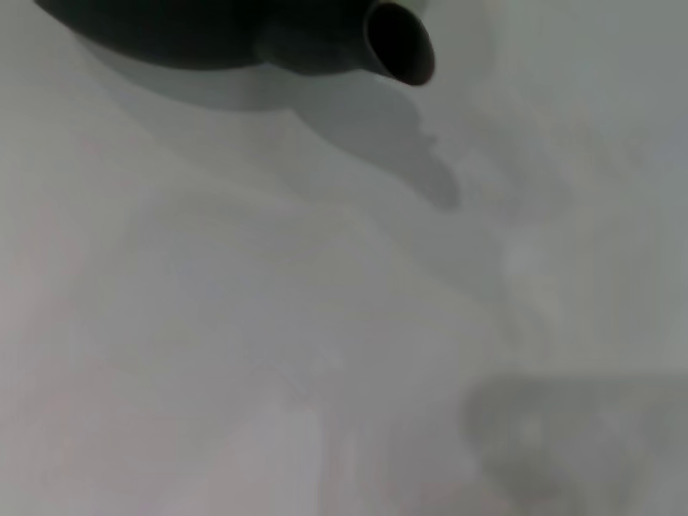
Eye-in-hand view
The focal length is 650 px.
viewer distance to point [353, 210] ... 0.210 m
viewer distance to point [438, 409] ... 0.197 m
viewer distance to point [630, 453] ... 0.203 m
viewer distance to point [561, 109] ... 0.233 m
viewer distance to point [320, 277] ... 0.203 m
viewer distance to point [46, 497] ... 0.174 m
